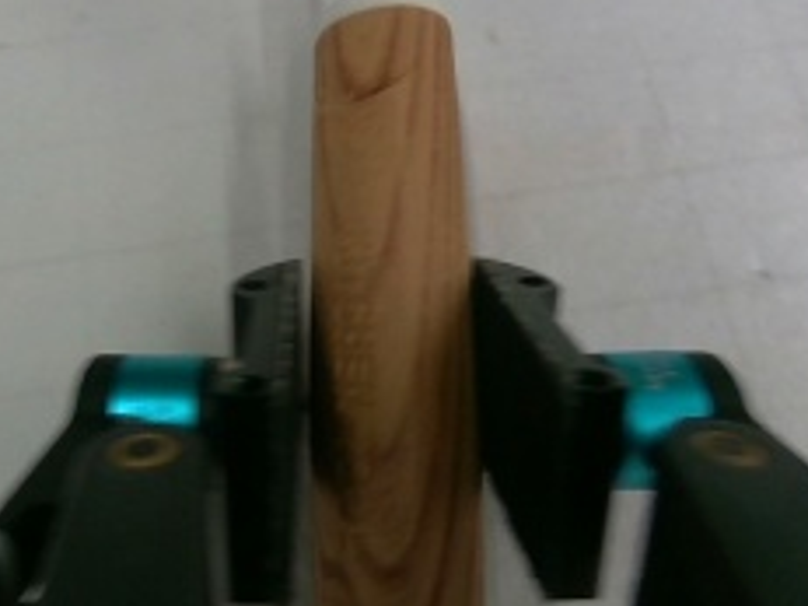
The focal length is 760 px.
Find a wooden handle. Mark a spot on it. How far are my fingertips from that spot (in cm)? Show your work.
Where the fingertips would meet: at (366, 341), depth ≈ 11.2 cm
Wooden handle: at (393, 341), depth ≈ 8.0 cm
Ahead = object depth - fingertip depth = 8.0 - 11.2 = -3.2 cm
Right of the fingertips ≈ 0.0 cm
Down from the fingertips ≈ -0.2 cm
Distance = √(ahead² + right² + down²) = √((-3.2)² + 0.0² + (-0.2)²) = 3.2 cm
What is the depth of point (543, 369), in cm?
7.0
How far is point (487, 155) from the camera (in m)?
0.12
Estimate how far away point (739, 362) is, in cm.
11.3
